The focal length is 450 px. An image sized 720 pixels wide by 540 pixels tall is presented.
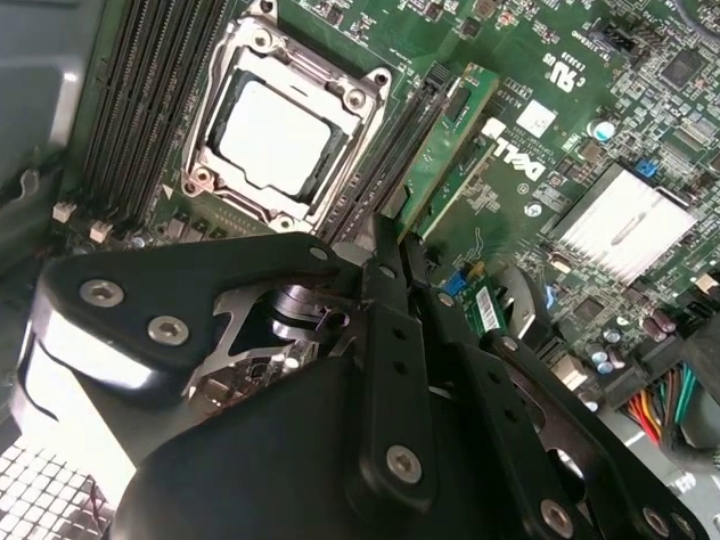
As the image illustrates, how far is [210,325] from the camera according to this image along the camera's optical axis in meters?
0.080

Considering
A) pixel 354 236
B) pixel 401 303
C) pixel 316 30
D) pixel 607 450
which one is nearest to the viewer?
pixel 607 450

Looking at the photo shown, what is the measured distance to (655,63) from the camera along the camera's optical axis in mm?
182

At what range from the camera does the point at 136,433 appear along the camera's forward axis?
68 mm

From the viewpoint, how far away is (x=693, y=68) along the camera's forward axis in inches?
7.10

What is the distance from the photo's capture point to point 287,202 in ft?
0.724

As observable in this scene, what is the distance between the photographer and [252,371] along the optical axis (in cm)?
27.6

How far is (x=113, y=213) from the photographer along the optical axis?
23.6cm

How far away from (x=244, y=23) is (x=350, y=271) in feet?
0.418

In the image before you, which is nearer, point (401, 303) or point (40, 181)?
point (401, 303)

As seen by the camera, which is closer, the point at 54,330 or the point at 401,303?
the point at 54,330

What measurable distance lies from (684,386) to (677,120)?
0.407 feet

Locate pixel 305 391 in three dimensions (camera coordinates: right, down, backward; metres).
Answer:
(-0.010, 0.022, -0.080)

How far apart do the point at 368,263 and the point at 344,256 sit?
13 millimetres

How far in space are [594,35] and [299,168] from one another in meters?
0.135

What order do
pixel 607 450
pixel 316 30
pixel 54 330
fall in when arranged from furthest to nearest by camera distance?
pixel 316 30
pixel 607 450
pixel 54 330

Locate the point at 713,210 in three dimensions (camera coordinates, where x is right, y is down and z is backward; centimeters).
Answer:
(16.4, -2.8, -20.7)

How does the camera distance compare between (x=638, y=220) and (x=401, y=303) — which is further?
(x=638, y=220)

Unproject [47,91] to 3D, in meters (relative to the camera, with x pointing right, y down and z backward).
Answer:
(-0.139, -0.079, -0.197)

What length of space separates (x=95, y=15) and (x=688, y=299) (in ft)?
1.010

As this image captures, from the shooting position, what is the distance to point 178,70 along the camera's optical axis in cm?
20.1

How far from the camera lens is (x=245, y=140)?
20.8 centimetres

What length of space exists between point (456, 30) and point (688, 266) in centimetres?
16.1
